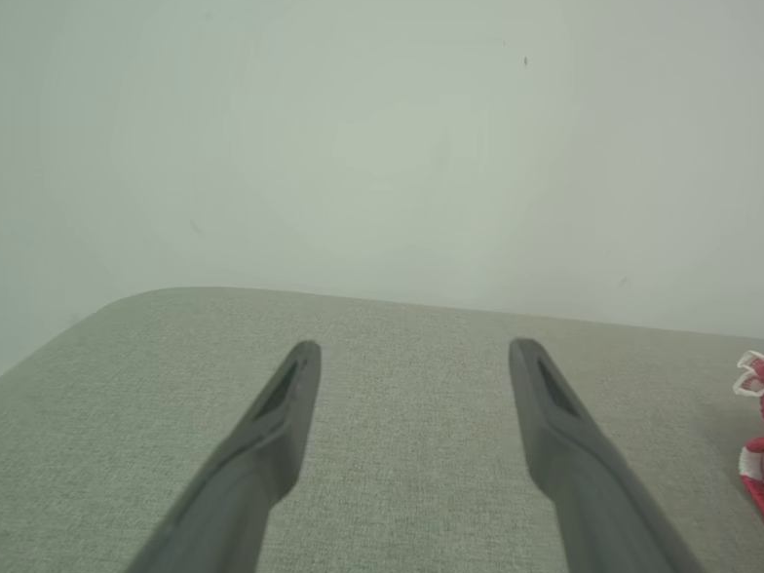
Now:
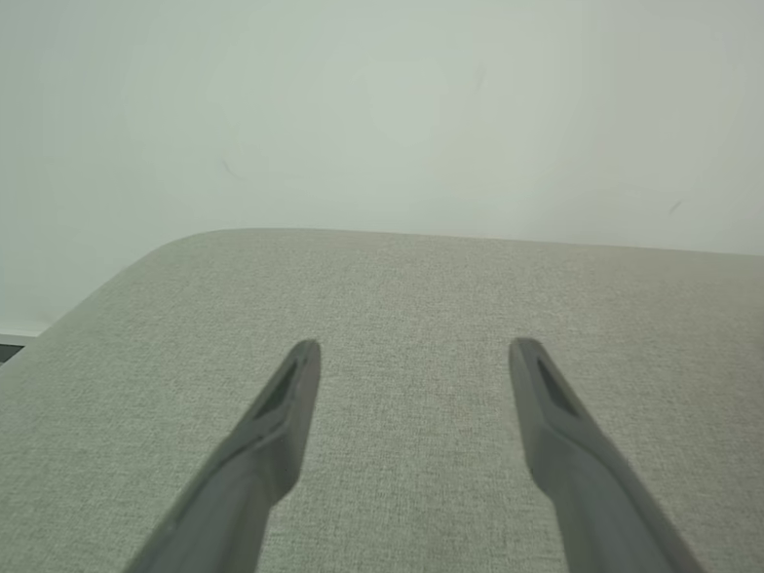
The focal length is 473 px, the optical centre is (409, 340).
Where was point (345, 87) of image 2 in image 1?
[312, 156]
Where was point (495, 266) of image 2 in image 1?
[446, 340]
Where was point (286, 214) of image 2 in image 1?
[247, 272]
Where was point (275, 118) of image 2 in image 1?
[241, 180]
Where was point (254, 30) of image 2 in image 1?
[226, 98]
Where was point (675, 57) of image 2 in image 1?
[620, 147]
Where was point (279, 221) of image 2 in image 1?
[240, 278]
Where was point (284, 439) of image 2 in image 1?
on the gripper
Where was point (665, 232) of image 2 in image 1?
[612, 305]
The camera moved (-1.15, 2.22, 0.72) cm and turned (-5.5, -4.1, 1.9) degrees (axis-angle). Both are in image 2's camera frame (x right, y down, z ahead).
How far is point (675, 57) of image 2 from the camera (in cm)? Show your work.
Match in image 1: (620, 147)
Lens distortion: too large to triangulate
Depth ~ 52.0 cm
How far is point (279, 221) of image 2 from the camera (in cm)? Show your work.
Match in image 1: (240, 278)
Lens distortion: small
With the camera's turn undone = (240, 278) rotated by (5.5, 4.1, -1.9) degrees = (272, 238)
Shift in y = 238 - 221 = 17 px
Pixels from centre = 238 - 340 = -102 px
Depth = (focal length * move down - pixels from centre * move ahead) / shift = (473 * 2.22 - (-102) * 0.72) / 17 = (1050.06 - (-73.44)) / 17 = 1123.5 / 17 = 66.1 cm
